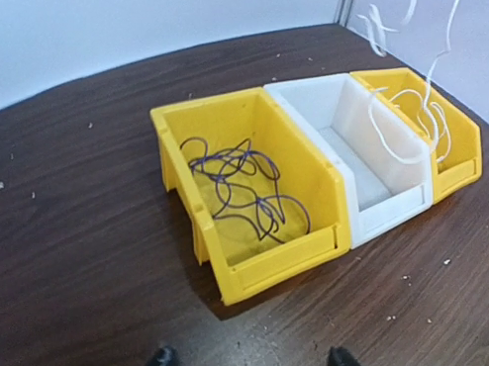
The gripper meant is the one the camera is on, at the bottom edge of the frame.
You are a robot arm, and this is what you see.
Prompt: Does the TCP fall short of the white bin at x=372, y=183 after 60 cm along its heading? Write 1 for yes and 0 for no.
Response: 0

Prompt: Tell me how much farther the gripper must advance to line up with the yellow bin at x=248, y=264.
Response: approx. 0.135 m

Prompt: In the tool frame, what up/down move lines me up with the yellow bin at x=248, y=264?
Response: down: 0.062 m

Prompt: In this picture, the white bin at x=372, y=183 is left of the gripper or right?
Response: right

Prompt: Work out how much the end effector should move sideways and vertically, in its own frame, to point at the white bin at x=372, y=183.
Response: right: 0.138 m, down: 0.057 m

